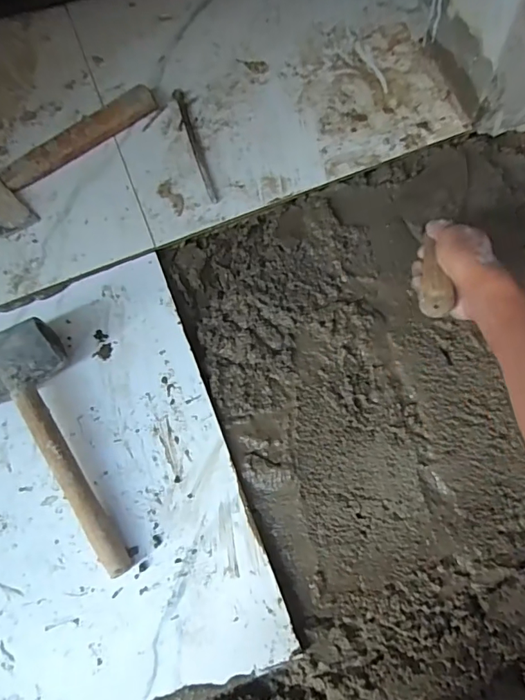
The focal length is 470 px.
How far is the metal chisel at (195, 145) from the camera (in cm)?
64.2
